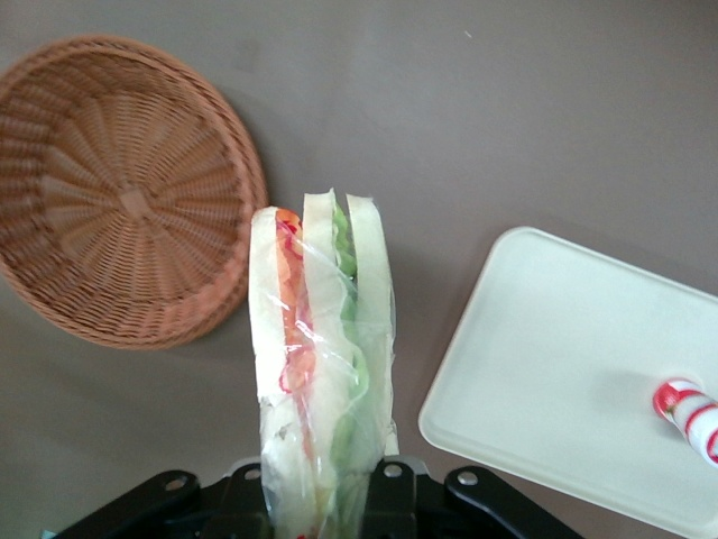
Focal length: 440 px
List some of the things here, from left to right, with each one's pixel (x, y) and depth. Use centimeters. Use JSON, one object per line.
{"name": "brown wicker basket", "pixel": [130, 189], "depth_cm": 44.5}
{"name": "white plastic tray", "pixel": [549, 375], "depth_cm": 47.5}
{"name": "red and white bottle", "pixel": [682, 402], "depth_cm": 43.4}

